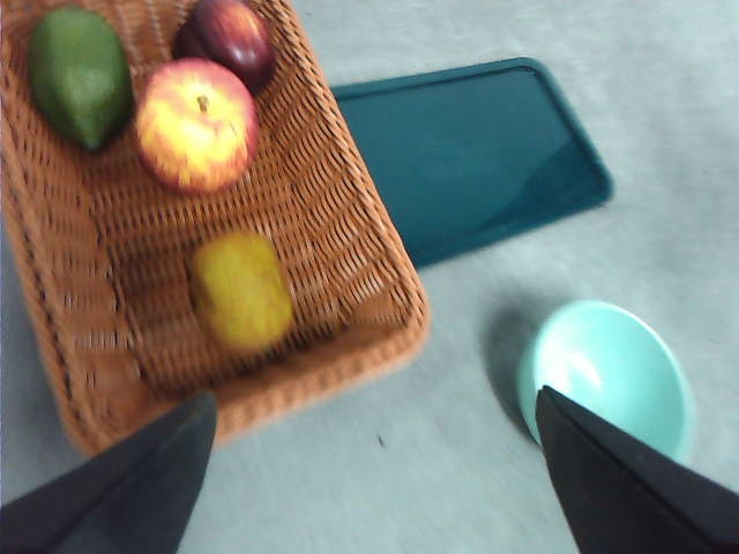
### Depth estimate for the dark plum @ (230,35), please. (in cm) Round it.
Its depth is about 32 cm.

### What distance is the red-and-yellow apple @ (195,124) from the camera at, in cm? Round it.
29 cm from the camera.

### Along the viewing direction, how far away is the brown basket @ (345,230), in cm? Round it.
It's about 34 cm away.

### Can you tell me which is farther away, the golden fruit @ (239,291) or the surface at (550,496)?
Probably the surface at (550,496).

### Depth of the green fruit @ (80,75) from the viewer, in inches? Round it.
Close to 12 in.

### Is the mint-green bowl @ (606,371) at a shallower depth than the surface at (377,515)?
no

